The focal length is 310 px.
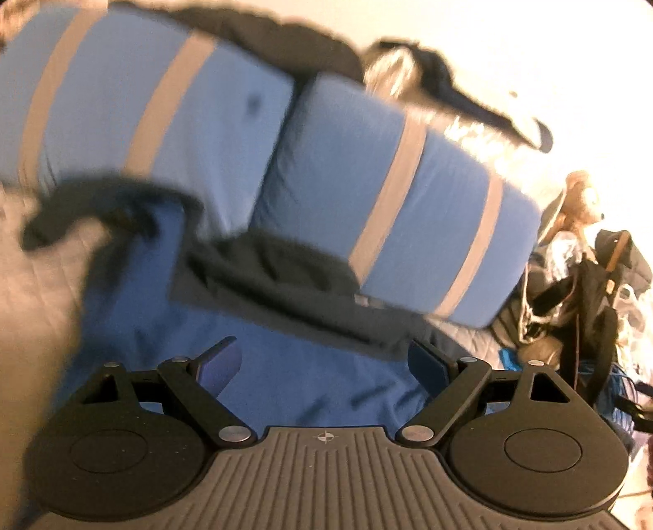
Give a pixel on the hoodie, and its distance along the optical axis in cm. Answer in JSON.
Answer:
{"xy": [287, 368], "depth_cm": 32.6}

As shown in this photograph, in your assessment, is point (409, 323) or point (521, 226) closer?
point (409, 323)

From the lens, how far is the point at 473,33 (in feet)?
1.894

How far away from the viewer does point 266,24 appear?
1.311 ft

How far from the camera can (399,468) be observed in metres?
0.048

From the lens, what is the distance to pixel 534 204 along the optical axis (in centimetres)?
55.3

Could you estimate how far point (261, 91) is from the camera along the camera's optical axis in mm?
386

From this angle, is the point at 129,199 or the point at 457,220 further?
the point at 457,220

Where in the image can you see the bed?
(33,294)

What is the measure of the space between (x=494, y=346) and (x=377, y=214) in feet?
1.400

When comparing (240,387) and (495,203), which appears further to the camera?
(495,203)

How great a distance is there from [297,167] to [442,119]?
327 mm

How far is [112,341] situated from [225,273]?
0.541 feet

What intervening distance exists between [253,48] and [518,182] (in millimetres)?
629

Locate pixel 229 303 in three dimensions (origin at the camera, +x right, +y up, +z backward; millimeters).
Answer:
(-114, -45, -350)

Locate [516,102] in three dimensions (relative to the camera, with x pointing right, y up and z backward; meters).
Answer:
(0.420, 0.364, -0.518)

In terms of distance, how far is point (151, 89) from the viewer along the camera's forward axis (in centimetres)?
30.8

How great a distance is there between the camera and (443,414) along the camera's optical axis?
6.5 cm

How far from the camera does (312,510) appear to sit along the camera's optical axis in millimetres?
39
